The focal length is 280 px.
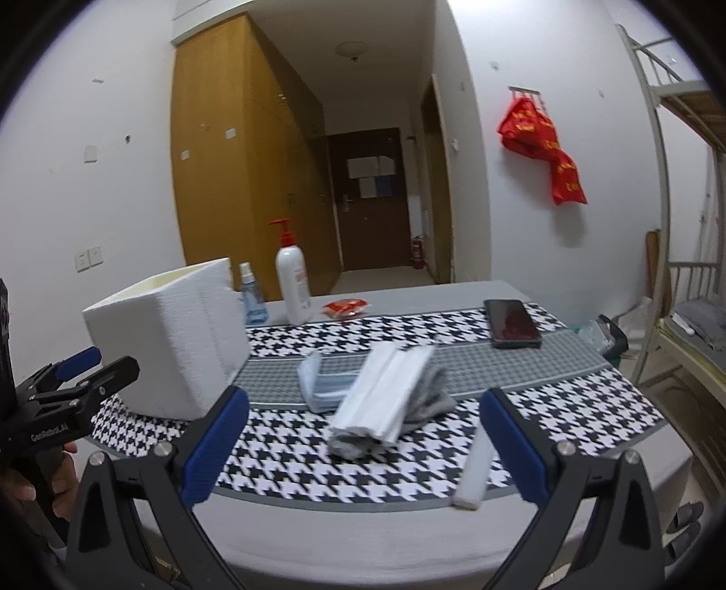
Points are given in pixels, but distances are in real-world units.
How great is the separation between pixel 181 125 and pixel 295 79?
146.8 centimetres

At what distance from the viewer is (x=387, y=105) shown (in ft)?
10.390

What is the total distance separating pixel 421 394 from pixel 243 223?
1.526 meters

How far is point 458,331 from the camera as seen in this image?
0.418 meters

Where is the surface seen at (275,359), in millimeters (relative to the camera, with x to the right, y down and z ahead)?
(-134, 77, 404)

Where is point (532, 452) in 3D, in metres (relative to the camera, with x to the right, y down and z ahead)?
(0.051, 0.043, 0.064)

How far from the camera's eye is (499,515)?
0.141 meters

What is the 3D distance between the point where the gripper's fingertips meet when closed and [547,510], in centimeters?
9.8

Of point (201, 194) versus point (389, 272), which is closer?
point (201, 194)

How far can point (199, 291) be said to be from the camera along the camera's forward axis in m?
0.289

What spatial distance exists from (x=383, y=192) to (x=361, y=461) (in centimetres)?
388.5

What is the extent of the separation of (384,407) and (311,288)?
234.2 cm

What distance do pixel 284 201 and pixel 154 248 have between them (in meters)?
1.010

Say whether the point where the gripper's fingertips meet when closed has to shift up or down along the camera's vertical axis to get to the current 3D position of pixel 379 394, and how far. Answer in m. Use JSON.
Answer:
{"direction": "down", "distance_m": 0.040}

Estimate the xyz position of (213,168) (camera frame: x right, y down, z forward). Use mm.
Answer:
(-896, -836, 1326)

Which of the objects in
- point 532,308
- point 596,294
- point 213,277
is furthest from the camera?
point 596,294

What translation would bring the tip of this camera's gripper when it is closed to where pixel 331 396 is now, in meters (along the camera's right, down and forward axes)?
(-0.034, 0.053, 0.144)

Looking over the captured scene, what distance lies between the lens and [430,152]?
244.5 centimetres

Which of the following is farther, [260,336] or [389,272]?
[389,272]

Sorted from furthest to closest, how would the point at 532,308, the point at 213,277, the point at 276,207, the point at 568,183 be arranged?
1. the point at 276,207
2. the point at 568,183
3. the point at 532,308
4. the point at 213,277

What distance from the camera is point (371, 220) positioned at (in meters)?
3.820

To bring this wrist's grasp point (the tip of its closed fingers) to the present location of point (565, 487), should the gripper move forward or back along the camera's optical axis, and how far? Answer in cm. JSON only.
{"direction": "back", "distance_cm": 8.3}

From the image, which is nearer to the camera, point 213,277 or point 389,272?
point 213,277

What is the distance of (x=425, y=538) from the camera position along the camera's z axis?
138mm

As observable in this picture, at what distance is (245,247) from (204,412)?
55.72 inches

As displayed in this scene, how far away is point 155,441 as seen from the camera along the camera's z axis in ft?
0.763

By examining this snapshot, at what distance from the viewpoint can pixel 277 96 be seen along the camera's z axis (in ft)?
5.427
